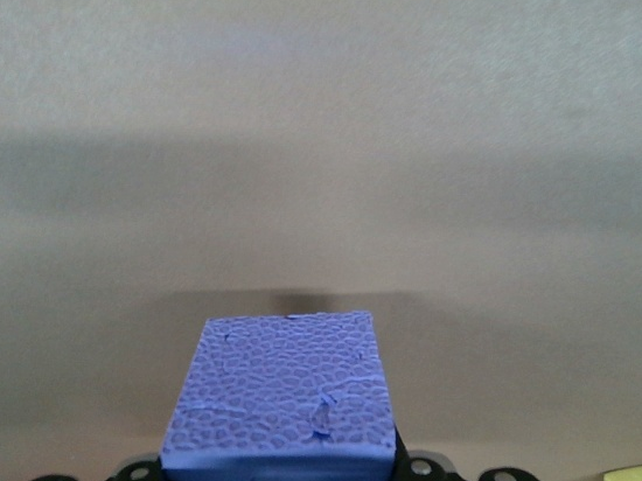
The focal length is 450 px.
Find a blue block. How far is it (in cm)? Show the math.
Position in the image: (279, 443)
Edges: (169, 426), (393, 422)
Size in pixels = sqrt((393 - 169)^2 + (426 - 422)^2) = 224 px
Real size: about 5.8 cm
Distance from the camera = focal length * real size / size in pixels = 450 * 5.8 / 224 = 11.7 cm
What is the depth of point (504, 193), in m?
0.189
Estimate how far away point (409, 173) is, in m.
0.187
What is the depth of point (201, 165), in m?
0.188
